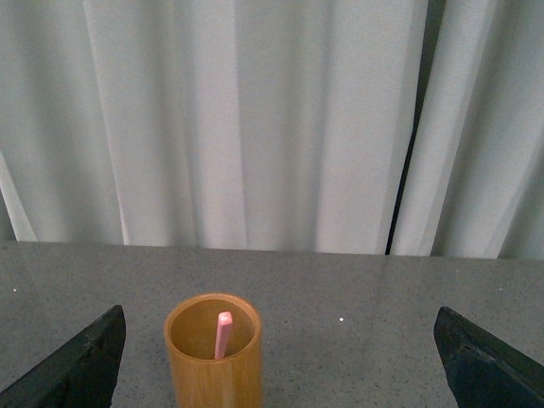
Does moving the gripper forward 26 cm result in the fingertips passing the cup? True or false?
True.
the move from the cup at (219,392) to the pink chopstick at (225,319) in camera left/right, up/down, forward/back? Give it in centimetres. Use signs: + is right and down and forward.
(0.9, -7.6, -8.3)
